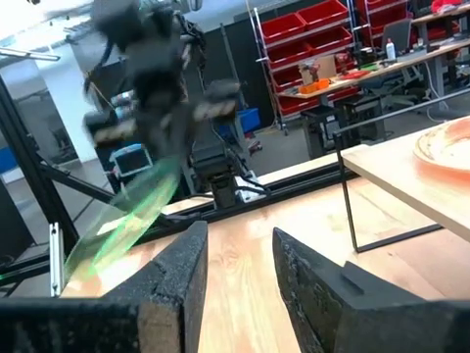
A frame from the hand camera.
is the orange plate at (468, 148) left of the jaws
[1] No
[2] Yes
[1]
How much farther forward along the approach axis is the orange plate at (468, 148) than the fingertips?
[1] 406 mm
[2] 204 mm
[2]
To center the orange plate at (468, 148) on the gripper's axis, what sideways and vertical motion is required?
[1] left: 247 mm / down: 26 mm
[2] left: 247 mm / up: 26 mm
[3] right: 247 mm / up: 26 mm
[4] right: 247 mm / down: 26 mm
[4]
